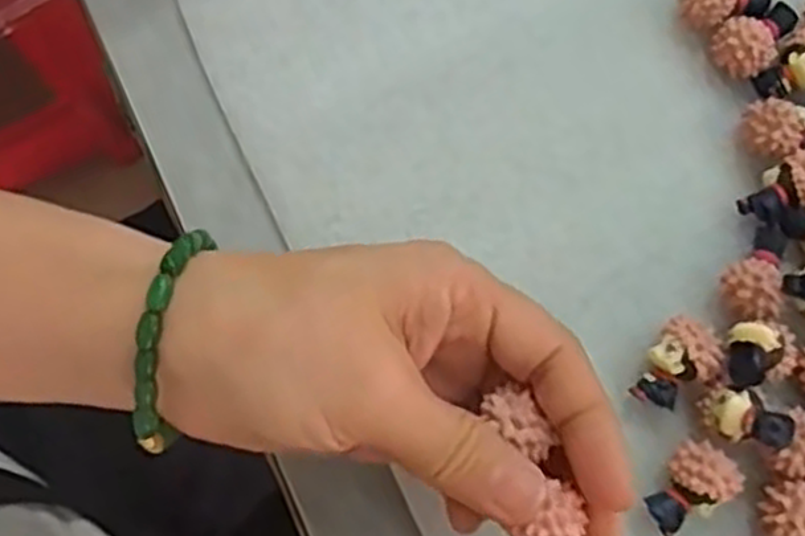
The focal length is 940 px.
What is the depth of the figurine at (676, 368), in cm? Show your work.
Opposite edges: (699, 322), (660, 408)
Physical span ≈ 3.0 cm
Span in pixels = √((699 − 660)² + (408 − 322)²) = 94 px
Distance from the camera = focal length × physical span / span in pixels = 940 × 3.0 / 94 = 30.0 cm
